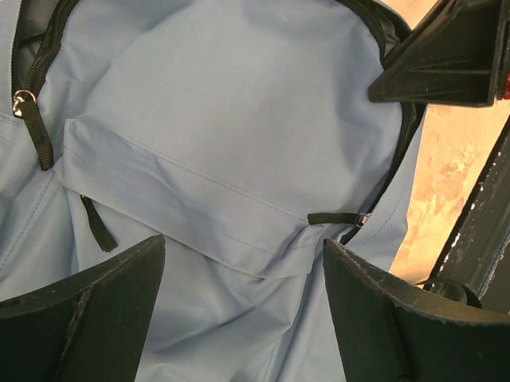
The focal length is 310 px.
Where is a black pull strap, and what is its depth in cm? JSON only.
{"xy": [29, 109], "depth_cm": 20.4}
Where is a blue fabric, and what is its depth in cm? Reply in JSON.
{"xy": [211, 122], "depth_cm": 26.0}
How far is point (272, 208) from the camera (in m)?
0.28
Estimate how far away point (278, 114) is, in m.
0.27
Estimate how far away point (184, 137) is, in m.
0.26
